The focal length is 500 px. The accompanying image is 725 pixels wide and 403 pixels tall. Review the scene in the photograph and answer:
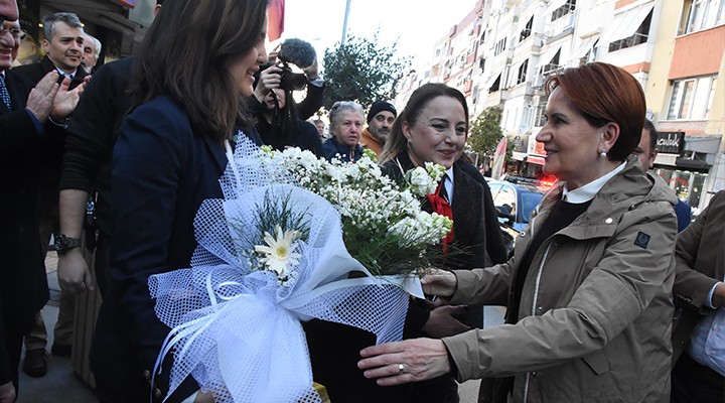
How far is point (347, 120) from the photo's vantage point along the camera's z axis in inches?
219

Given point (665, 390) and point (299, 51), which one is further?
point (299, 51)

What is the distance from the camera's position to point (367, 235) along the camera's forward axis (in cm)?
134

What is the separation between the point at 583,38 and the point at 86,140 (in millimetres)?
31084

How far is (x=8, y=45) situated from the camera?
217 centimetres

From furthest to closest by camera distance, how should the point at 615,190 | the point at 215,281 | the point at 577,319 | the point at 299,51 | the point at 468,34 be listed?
the point at 468,34 > the point at 299,51 > the point at 615,190 > the point at 577,319 > the point at 215,281

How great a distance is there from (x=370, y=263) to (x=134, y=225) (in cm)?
62

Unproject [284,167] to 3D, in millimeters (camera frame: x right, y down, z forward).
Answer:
(-225, -97, 1434)

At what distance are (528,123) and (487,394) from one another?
35.9m

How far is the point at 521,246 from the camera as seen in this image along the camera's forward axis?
7.07 ft

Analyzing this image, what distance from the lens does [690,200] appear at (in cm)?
1944

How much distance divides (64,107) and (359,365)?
1.72m

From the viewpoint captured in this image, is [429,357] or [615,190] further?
[615,190]

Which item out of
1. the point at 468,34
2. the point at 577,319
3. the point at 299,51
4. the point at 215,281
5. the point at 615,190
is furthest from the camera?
the point at 468,34

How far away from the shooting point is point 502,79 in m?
40.8

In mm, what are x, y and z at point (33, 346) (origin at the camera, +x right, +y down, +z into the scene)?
(-2194, 964, 3320)

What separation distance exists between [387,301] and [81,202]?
1.42 meters

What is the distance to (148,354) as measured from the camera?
1.28 meters

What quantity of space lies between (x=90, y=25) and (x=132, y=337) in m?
8.94

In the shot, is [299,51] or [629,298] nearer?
[629,298]

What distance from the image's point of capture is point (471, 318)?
2.77 meters

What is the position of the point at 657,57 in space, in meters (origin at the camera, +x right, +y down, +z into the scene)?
(13.12, -6.39, 22.16)

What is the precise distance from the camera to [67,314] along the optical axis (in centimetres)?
356
